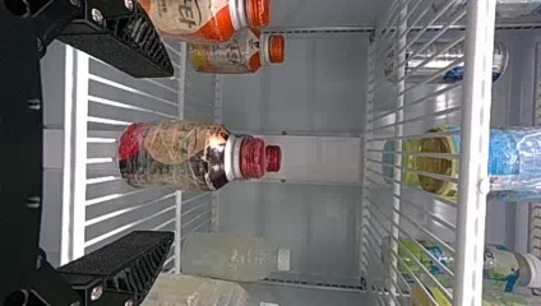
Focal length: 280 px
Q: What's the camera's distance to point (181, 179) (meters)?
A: 0.241 m
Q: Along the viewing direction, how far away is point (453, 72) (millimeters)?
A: 351 mm
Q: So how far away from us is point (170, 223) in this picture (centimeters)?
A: 36.1 cm
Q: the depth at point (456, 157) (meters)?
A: 0.194 m
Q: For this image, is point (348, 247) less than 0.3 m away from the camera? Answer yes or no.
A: no
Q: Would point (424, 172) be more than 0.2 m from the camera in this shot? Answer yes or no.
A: yes
